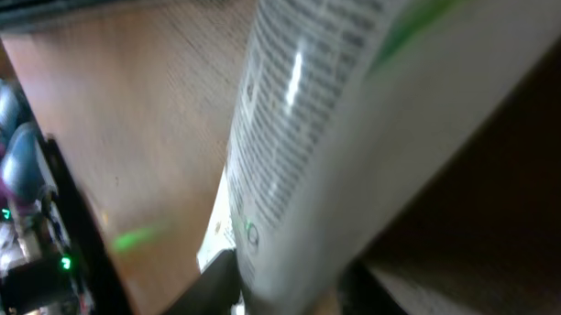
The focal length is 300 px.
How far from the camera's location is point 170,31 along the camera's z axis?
0.153 metres

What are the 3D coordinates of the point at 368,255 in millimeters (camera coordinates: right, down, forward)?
(29, 32, 97)

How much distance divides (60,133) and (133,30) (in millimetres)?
307

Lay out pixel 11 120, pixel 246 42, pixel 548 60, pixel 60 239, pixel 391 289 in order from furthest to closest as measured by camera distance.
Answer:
1. pixel 11 120
2. pixel 60 239
3. pixel 246 42
4. pixel 391 289
5. pixel 548 60

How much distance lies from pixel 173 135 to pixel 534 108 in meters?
0.162

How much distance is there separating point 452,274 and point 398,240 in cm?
1.6

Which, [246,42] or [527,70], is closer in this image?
[527,70]

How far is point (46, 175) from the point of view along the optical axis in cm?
42.5

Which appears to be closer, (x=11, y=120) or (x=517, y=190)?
(x=517, y=190)

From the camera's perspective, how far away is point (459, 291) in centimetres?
8.0

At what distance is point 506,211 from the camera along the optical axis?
6.8 centimetres

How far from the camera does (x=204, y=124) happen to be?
0.489 ft

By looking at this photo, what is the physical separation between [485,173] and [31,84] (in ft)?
2.058

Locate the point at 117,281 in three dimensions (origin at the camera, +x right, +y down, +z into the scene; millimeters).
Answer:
(-195, 149, 355)

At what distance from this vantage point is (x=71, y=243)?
362mm

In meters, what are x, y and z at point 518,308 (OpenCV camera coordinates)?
(0.057, 0.036, 0.071)

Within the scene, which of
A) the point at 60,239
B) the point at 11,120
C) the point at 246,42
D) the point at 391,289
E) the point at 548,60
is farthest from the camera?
the point at 11,120

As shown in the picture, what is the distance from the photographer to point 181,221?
19.2 centimetres

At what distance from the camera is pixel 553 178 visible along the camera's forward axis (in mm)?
62

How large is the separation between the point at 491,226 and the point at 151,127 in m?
0.186

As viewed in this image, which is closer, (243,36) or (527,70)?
(527,70)

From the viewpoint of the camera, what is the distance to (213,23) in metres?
0.128
